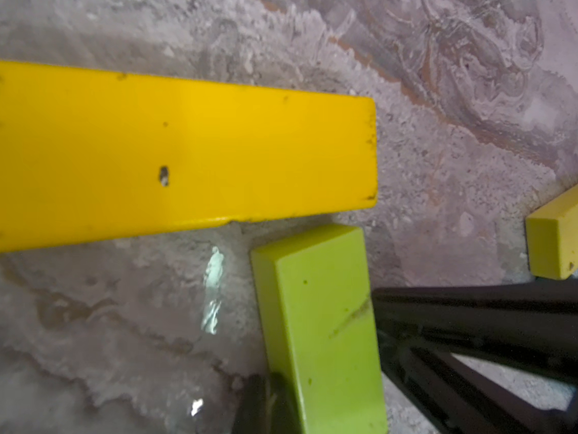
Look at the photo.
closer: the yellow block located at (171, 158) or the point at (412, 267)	the yellow block located at (171, 158)
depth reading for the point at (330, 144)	9.0 centimeters
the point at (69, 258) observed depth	7.2 centimeters
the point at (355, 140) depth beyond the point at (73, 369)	2.1 centimeters
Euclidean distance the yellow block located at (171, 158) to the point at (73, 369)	4.9 centimeters
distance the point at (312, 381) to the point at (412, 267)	6.4 centimeters
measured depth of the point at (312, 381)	9.2 centimeters
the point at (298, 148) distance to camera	8.5 centimeters
